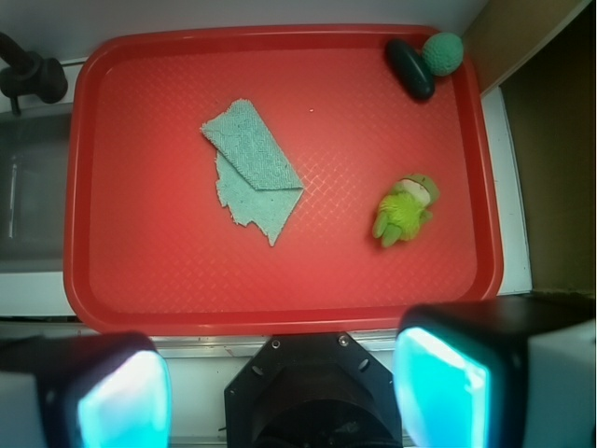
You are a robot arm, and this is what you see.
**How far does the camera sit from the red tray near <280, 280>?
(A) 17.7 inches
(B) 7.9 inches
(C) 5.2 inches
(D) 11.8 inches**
D

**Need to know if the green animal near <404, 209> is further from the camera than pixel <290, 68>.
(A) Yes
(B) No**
B

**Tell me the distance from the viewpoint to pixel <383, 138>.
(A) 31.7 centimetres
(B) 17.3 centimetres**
A

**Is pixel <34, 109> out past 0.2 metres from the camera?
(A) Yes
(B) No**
A

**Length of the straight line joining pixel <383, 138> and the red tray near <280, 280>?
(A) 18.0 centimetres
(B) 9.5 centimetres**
A

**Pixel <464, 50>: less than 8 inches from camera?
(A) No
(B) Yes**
A

